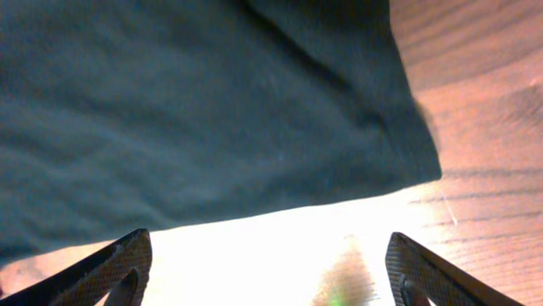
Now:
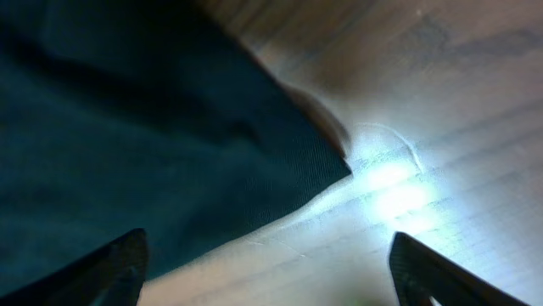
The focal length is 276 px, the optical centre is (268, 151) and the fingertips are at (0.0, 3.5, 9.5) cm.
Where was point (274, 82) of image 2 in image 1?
[410, 92]
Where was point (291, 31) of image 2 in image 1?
[441, 62]
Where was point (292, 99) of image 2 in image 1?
[417, 109]
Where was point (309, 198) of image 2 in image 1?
[401, 187]
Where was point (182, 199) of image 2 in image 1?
[288, 158]
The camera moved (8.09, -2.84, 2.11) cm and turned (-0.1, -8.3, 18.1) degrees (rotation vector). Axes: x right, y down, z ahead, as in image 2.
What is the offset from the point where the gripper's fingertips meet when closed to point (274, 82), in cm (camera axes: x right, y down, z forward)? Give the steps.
Same point in image 1: (410, 92)
Lens distortion: small
Without the rotation = (410, 92) rotated by (0.1, 8.3, -18.1) degrees = (436, 35)
Disparity in x = 436 - 274 = 162 px
Pixels from centre = 436 - 268 = 168 px
Depth = (focal length * move right - pixels from centre * move ahead) / disparity = (276 * 8.09 - 168 * 2.11) / 162 = (2232.84 - 354.48) / 162 = 1878.36 / 162 = 11.6 cm
Right of the camera = (x - centre x) * depth / focal length = (274 - 268) * 11.6 / 276 = 0.3 cm
Down from the camera = (y - centre y) * depth / focal length = (82 - 151) * 11.6 / 276 = -2.9 cm
Offset = (right, down, depth) - fingertips = (0.3, -2.9, 11.6) - (0.0, 3.5, 9.5) = (0.3, -6.4, 2.1) cm
Between the fingers? no
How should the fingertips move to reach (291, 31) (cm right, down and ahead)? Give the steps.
Same point in image 1: (441, 62)
Lens distortion: small
Without the rotation = (441, 62) rotated by (0.1, 8.3, -18.1) degrees = (460, -9)
Disparity in x = 460 - 291 = 169 px
Pixels from centre = 460 - 268 = 192 px
Depth = (focal length * move right - pixels from centre * move ahead) / disparity = (276 * 8.09 - 192 * 2.11) / 169 = (2232.84 - 405.12) / 169 = 1827.72 / 169 = 10.8 cm
Right of the camera = (x - centre x) * depth / focal length = (291 - 268) * 10.8 / 276 = 0.9 cm
Down from the camera = (y - centre y) * depth / focal length = (31 - 151) * 10.8 / 276 = -4.7 cm
Offset = (right, down, depth) - fingertips = (0.9, -4.7, 10.8) - (0.0, 3.5, 9.5) = (0.9, -8.2, 1.3) cm
Between the fingers? no
